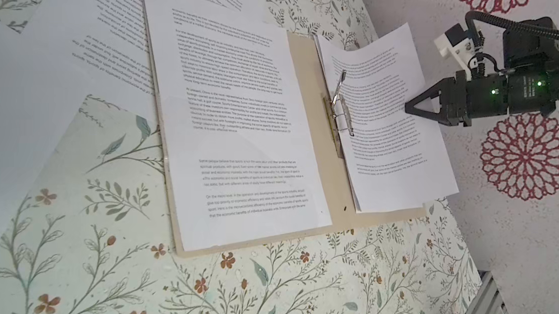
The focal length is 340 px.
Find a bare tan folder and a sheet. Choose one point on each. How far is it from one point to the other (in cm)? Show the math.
Bare tan folder: pixel (349, 220), depth ≈ 49.4 cm
Sheet: pixel (238, 148), depth ≈ 40.1 cm
Offset across the image ≈ 16.4 cm
Depth offset = 49.4 − 40.1 = 9.3 cm
Straight-line distance = √(offset across the image² + depth offset²) = √(16.4² + 9.3²) = 18.9 cm
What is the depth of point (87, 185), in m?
0.284
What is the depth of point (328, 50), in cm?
60.6
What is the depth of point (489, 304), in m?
0.725
